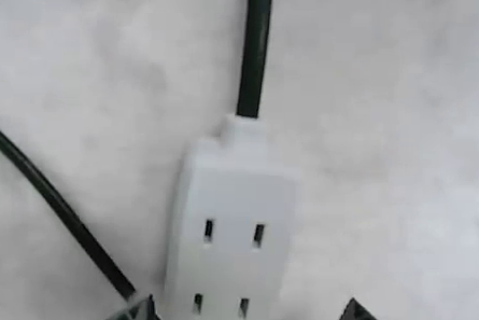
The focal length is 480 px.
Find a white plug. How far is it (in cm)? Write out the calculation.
Pixel: (234, 207)
Opposite edges: (172, 216), (291, 230)
Apparent size = √((291 − 172)² + (230 − 216)²) = 120 px
Real size ≈ 3.3 cm
Depth = focal length × real size ÷ apparent size = 480 × 3.3 ÷ 120 = 13.2 cm
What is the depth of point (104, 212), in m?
0.139
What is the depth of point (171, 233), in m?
0.139
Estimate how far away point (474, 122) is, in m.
0.126
